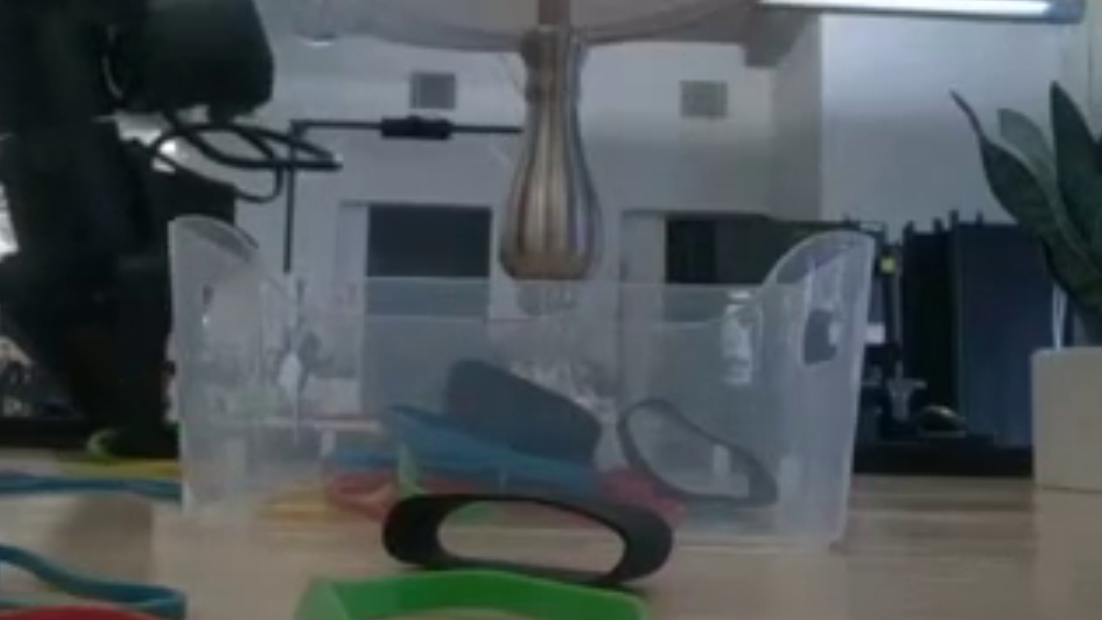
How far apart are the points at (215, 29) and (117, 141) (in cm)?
7.2
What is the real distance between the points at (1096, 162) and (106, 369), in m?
0.423
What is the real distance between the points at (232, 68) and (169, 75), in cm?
3.2
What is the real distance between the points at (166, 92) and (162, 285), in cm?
12.0
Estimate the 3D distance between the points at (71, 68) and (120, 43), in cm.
3.4
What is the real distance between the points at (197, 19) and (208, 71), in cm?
2.5
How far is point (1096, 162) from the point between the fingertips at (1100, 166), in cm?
0.6
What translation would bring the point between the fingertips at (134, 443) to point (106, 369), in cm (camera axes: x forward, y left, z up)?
-4.1, -0.1, 3.9
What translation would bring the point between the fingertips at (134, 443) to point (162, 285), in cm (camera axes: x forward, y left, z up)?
-9.0, -4.1, 7.7
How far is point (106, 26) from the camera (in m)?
0.550
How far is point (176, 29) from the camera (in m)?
0.540
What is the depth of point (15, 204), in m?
0.520
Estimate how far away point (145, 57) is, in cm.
53.5
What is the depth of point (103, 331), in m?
0.504
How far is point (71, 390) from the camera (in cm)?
55.1
